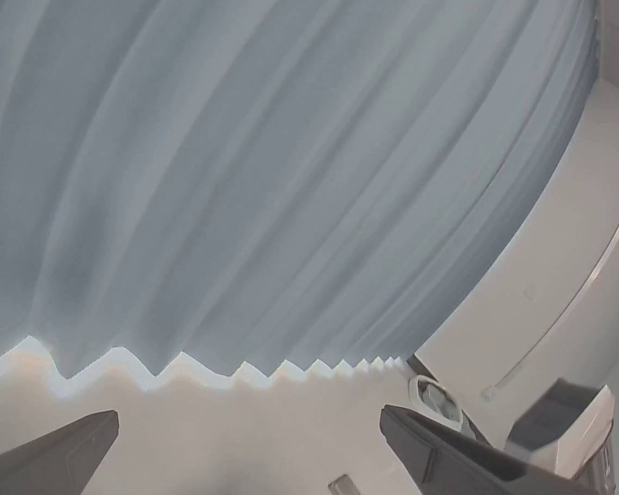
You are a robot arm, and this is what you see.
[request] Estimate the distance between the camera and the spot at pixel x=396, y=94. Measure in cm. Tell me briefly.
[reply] Somewhere near 54 cm.
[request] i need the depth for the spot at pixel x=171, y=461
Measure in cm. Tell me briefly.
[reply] 45 cm, roughly.
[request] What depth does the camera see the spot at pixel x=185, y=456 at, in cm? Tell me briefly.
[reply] Roughly 48 cm.
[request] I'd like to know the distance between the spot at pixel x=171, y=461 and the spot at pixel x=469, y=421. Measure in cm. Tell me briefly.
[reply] Estimated: 195 cm.
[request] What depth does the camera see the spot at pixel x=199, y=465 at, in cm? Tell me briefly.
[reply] Approximately 48 cm.
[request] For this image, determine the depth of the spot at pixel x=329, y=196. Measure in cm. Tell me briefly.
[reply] Around 58 cm.
